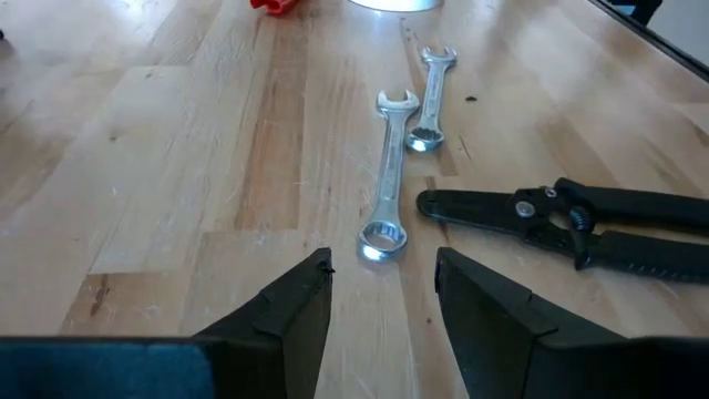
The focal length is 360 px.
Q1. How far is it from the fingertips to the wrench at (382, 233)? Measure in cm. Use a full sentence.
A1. The straight-line distance between the gripper tips and the wrench at (382, 233) is 5.8 cm.

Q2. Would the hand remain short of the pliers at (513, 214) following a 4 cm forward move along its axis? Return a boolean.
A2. true

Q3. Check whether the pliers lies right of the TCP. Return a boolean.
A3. true

